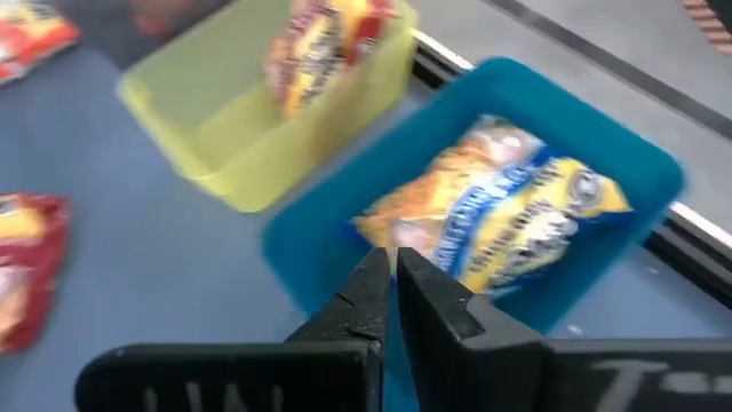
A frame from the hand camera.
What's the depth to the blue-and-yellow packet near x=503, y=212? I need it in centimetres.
19.2cm

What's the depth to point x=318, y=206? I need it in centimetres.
21.5cm

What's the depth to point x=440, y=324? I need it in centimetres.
6.7cm

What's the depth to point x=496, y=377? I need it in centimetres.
4.7cm

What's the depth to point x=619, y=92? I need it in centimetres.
125.9cm

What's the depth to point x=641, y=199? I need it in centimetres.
19.3cm

